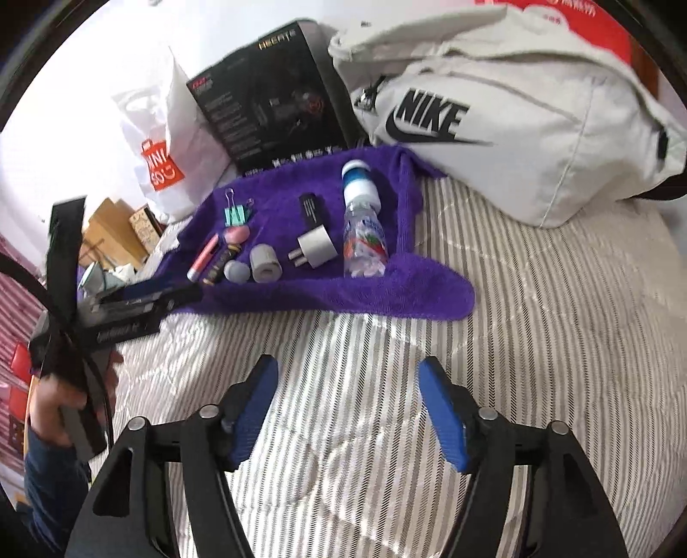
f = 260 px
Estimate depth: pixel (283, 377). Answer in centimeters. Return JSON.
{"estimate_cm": 20.8}
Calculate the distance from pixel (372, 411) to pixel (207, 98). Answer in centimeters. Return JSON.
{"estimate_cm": 47.4}
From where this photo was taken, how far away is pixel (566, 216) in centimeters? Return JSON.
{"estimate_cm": 18.4}
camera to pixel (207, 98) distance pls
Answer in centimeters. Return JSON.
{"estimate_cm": 29.0}
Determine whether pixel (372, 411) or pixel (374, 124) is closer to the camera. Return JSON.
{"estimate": "pixel (372, 411)"}
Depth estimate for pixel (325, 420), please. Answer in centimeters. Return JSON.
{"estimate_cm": 17.9}
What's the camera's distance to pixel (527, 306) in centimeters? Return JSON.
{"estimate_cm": 17.5}
